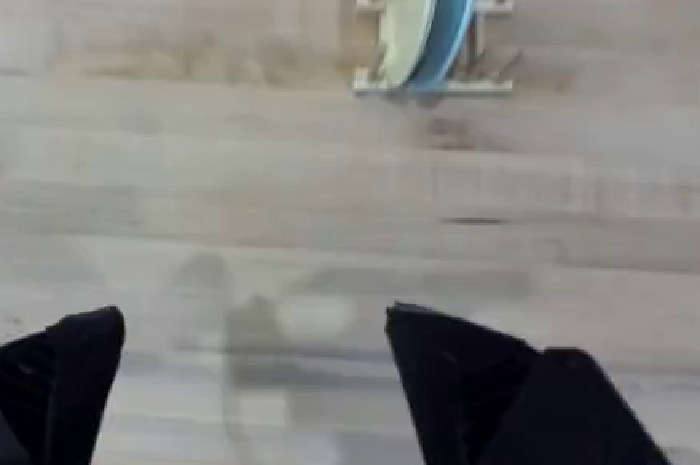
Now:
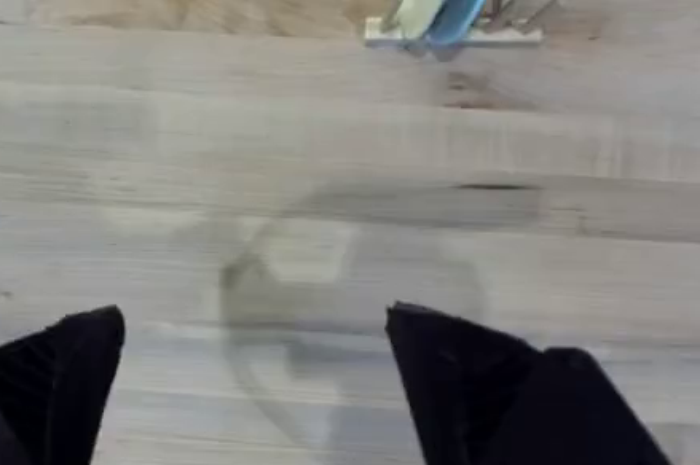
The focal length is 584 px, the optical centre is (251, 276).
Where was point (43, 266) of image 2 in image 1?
[52, 295]
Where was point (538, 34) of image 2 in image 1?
[510, 84]
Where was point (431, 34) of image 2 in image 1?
[412, 83]
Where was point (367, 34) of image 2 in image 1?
[356, 84]
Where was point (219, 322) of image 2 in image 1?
[219, 348]
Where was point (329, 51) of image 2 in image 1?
[322, 99]
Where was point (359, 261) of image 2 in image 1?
[353, 291]
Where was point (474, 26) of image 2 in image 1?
[451, 76]
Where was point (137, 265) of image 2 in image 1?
[142, 294]
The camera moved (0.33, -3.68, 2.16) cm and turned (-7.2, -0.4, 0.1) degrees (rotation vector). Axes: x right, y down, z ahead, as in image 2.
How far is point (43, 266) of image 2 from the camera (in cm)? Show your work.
Same point in image 1: (52, 295)
Lens distortion: small
Corrected for the turn = (52, 295) rotated by (7.2, 0.4, -0.1) degrees = (56, 222)
Parallax in y = 222 - 266 = -44 px
Pixels from centre = 222 - 276 = -54 px
Depth = (focal length * move down - pixels from centre * move ahead) / parallax = (584 * (-3.68) - (-54) * 2.16) / (-44) = (-2149.12 - (-116.64)) / (-44) = -2032.48 / (-44) = 46.2 cm
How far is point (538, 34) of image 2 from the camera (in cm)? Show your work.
Same point in image 1: (510, 84)
Lens distortion: small
Corrected for the turn = (510, 84) rotated by (7.2, 0.4, -0.1) degrees = (528, -3)
Parallax in y = -3 - 34 = -37 px
Pixels from centre = -3 - 276 = -279 px
Depth = (focal length * move down - pixels from centre * move ahead) / parallax = (584 * (-3.68) - (-279) * 2.16) / (-37) = (-2149.12 - (-602.64)) / (-37) = -1546.48 / (-37) = 41.8 cm
